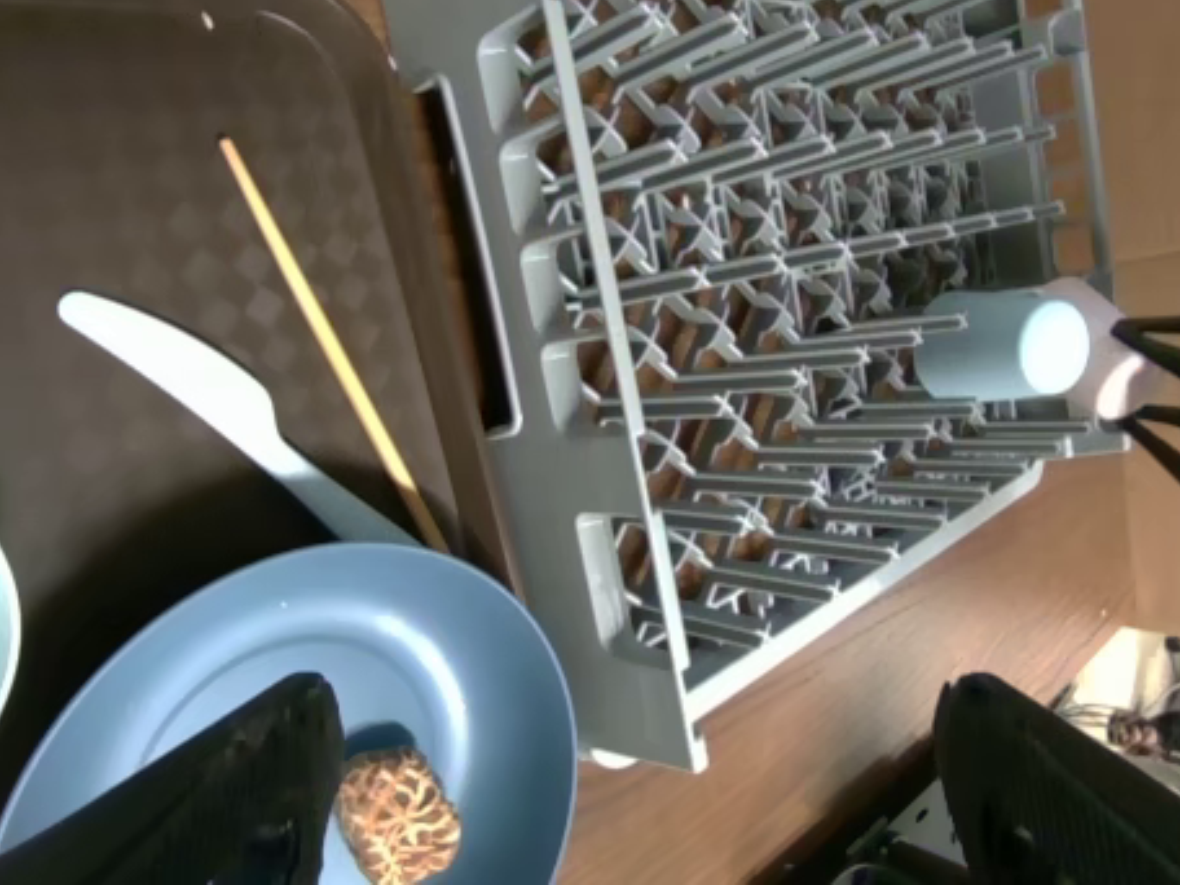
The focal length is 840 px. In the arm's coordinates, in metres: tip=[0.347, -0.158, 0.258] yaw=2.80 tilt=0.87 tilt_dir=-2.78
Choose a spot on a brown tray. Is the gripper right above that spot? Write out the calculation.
Brown tray: pixel (60, 71)
Where the gripper would land: (136, 548)
Offset right in the picture ~ -0.029 m
Offset up in the picture ~ 0.157 m
Picture right, in the arm's axes = (cos(yaw), sin(yaw)) = (cos(2.80), sin(2.80)) = (-0.942, 0.335)
Picture up, in the arm's axes = (-sin(yaw), cos(yaw)) = (-0.335, -0.942)
Move = offset right * picture right + offset up * picture up = -0.029 * (-0.942, 0.335) + 0.157 * (-0.335, -0.942) = (-0.025, -0.158) m
Goal = tip + move = (0.347, -0.158) + (-0.025, -0.158) = (0.322, -0.316) m
Distance to move = sqrt((-0.025)**2 + (-0.158)**2) = 0.160 m
Lined up (within 0.02 m)? 0.160 >= 0.02, so no
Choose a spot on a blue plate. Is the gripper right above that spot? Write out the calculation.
Blue plate: pixel (389, 617)
Where the gripper would land: (136, 548)
Offset right in the picture ~ 0.086 m
Offset up in the picture ~ -0.030 m
Picture right, in the arm's axes = (cos(yaw), sin(yaw)) = (cos(2.80), sin(2.80)) = (-0.942, 0.335)
Picture up, in the arm's axes = (-sin(yaw), cos(yaw)) = (-0.335, -0.942)
Move = offset right * picture right + offset up * picture up = 0.086 * (-0.942, 0.335) + (-0.030) * (-0.335, -0.942) = (-0.071, 0.057) m
Goal = tip + move = (0.347, -0.158) + (-0.071, 0.057) = (0.276, -0.101) m
Distance to move = sqrt((-0.071)**2 + 0.057**2) = 0.091 m
Lined up (within 0.02 m)? 0.091 >= 0.02, so no
